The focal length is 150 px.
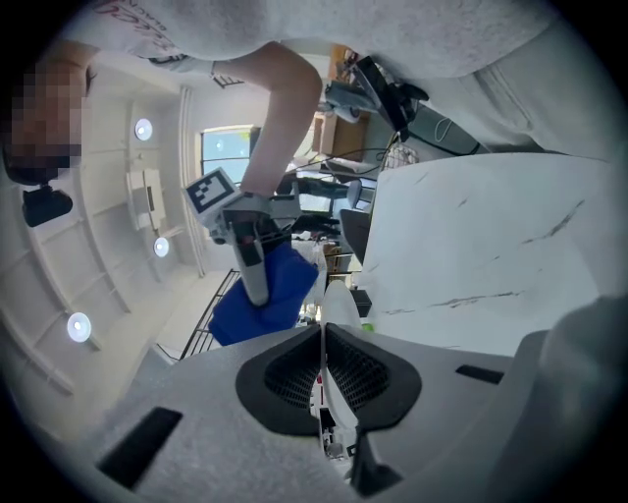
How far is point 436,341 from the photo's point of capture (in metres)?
0.248

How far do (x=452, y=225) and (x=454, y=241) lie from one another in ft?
0.105

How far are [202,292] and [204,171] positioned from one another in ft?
12.975

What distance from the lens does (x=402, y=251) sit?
40.0cm

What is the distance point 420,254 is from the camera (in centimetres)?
33.0

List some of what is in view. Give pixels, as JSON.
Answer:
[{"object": "plate", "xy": [339, 305]}]

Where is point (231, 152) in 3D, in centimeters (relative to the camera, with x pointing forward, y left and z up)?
(366.9, 269.5, 300.3)

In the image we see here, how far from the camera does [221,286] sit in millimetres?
4302

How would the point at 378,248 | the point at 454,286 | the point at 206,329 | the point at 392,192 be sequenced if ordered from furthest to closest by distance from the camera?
the point at 206,329
the point at 378,248
the point at 392,192
the point at 454,286

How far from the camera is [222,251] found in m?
4.842

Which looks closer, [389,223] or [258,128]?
[389,223]

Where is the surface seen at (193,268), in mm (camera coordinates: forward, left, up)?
(4749, 4867, -693)

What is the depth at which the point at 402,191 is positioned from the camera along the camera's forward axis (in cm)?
39.8

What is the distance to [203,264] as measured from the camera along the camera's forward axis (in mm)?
4695

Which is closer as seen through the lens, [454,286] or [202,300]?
[454,286]

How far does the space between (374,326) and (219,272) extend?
6035mm

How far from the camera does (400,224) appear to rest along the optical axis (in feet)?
1.344

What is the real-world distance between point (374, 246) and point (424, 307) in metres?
0.311
